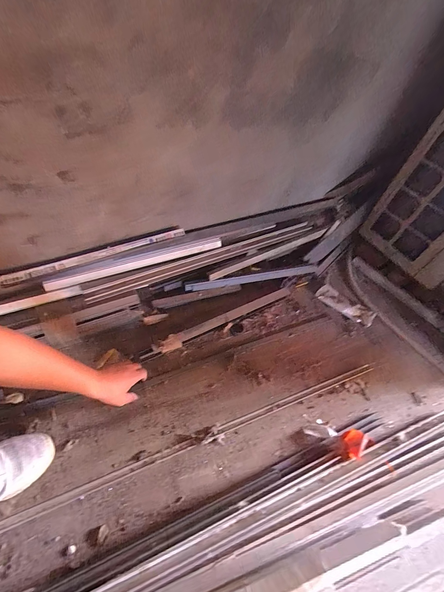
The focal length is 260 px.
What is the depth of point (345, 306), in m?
0.86
